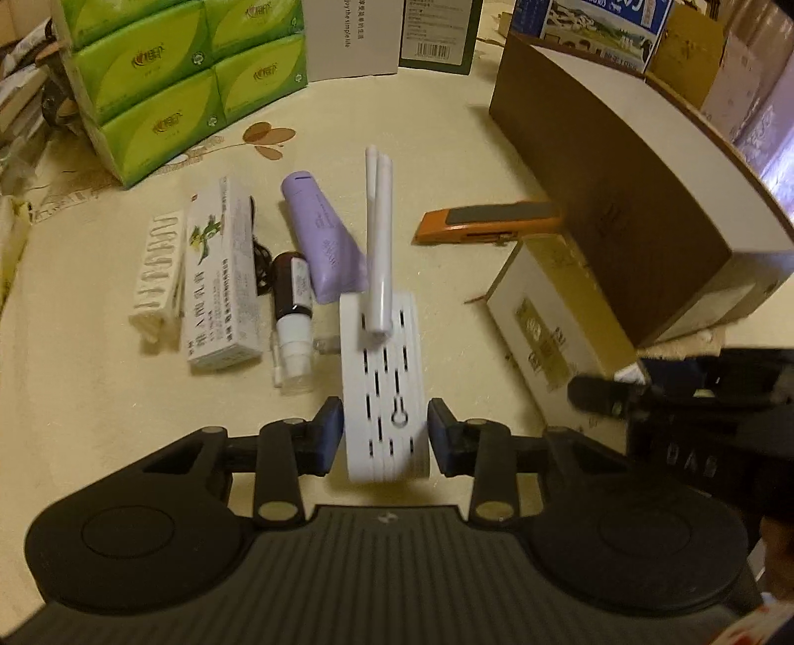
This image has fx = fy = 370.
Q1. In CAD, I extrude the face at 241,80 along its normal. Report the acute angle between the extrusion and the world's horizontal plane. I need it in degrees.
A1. 2°

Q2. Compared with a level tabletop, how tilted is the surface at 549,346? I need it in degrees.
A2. 81°

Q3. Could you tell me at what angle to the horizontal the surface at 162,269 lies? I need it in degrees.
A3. 3°

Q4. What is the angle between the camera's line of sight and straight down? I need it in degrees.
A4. 31°

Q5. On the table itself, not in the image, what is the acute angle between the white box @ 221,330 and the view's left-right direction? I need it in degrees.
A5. 75°

